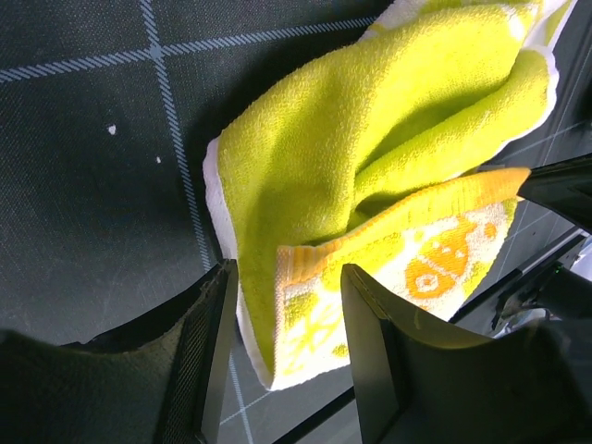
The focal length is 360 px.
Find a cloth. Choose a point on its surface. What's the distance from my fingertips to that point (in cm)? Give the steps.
Where the fingertips would meet: pixel (288, 268), depth ≈ 14.9 cm
Cloth: pixel (339, 170), depth ≈ 12.8 cm
Forward = object depth - fingertip depth = 12.8 - 14.9 = -2.1 cm
Right of the fingertips ≈ 1.8 cm
Down from the fingertips ≈ -3.7 cm
Total distance = sqrt(forward^2 + right^2 + down^2) = sqrt((-2.1)^2 + 1.8^2 + (-3.7)^2) = 4.6 cm
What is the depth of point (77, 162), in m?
0.114
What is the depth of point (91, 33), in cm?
10.0
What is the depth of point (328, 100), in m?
0.124
